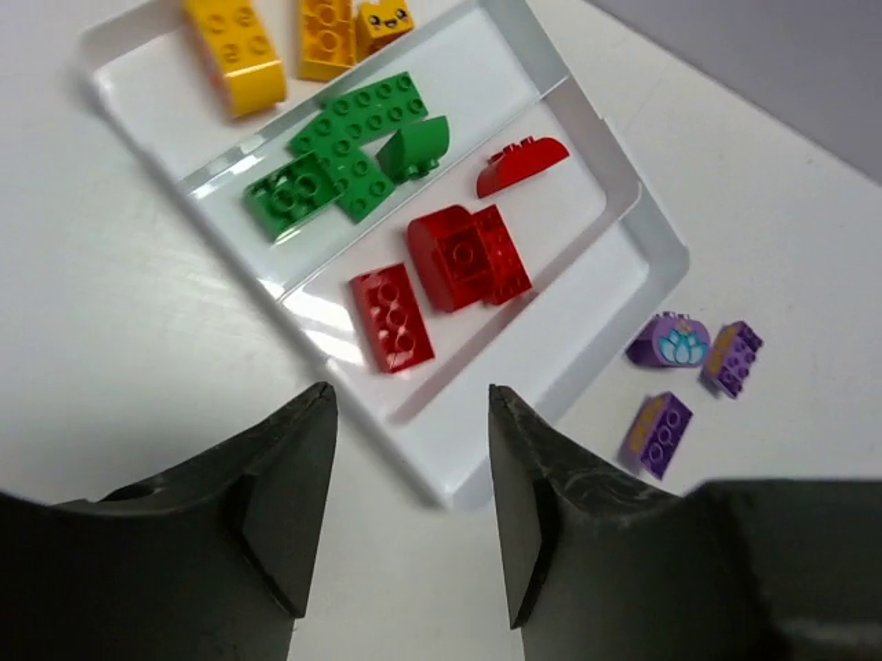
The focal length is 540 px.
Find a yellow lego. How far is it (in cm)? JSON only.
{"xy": [245, 68], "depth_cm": 28.8}
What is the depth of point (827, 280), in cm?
55.5
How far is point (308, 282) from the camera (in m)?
0.332
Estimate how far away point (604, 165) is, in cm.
41.2
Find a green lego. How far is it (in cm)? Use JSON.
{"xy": [408, 157], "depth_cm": 32.2}
